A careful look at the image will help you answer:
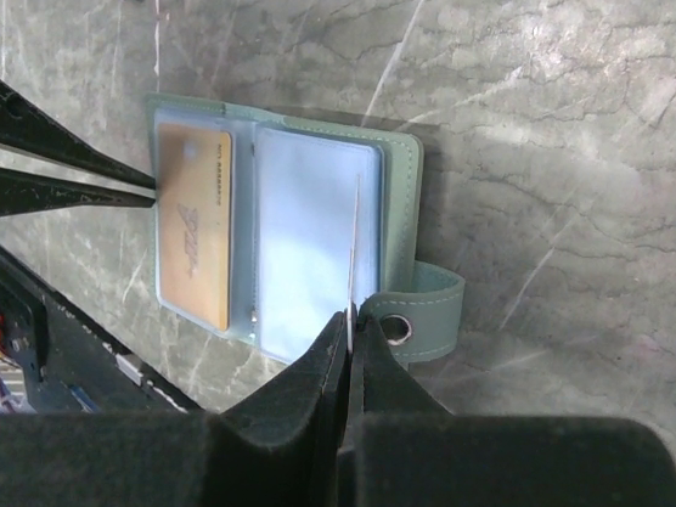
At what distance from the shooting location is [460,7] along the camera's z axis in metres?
0.15

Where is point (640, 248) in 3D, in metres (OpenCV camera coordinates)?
(0.078, -0.001, 0.130)

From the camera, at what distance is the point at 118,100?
0.28 metres

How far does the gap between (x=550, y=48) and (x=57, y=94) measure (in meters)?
0.30

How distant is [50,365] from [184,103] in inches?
11.36

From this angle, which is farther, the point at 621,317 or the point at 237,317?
the point at 237,317

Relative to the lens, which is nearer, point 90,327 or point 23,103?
point 23,103

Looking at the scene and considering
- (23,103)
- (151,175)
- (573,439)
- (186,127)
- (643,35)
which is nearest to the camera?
(573,439)

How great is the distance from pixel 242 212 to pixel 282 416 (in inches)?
5.90

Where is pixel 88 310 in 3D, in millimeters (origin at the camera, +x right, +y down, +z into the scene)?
(-167, 38, 365)

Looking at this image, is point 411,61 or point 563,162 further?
point 411,61

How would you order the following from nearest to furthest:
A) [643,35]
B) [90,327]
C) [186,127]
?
1. [643,35]
2. [186,127]
3. [90,327]

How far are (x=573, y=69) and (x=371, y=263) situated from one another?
8.3cm

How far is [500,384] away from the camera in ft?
0.54

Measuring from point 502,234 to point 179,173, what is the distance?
0.15 meters

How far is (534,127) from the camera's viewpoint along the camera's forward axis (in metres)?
0.14

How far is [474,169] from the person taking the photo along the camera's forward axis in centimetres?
15.6

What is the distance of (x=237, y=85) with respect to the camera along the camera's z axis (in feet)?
0.72

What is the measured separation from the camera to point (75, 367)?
0.40 metres

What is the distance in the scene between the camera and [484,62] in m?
0.15

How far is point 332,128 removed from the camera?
0.603 ft

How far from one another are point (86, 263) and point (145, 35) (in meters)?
0.16

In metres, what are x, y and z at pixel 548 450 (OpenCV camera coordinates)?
(0.013, 0.012, 0.031)
